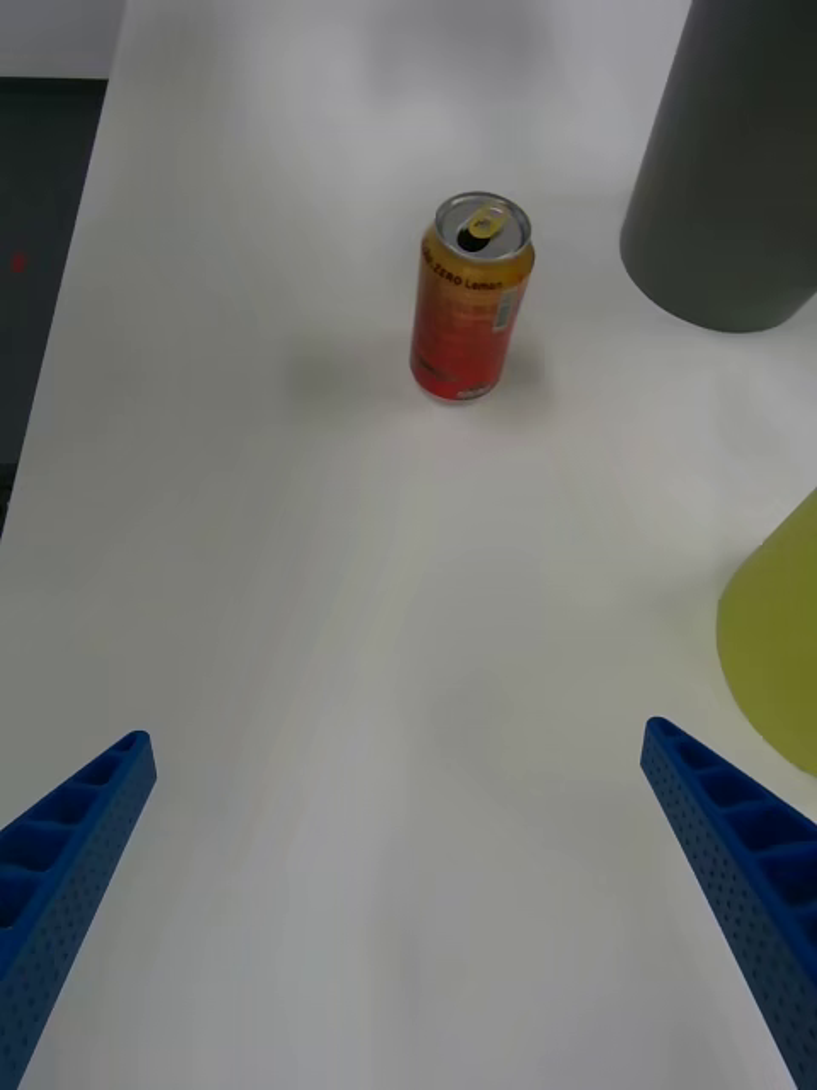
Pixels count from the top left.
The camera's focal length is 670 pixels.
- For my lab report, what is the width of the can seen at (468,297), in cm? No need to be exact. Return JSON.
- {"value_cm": 6}
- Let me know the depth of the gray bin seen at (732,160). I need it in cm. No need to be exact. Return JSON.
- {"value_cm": 41}
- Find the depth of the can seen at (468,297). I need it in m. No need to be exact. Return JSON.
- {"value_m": 0.37}
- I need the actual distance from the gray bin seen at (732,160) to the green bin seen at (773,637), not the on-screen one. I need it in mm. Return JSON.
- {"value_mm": 293}
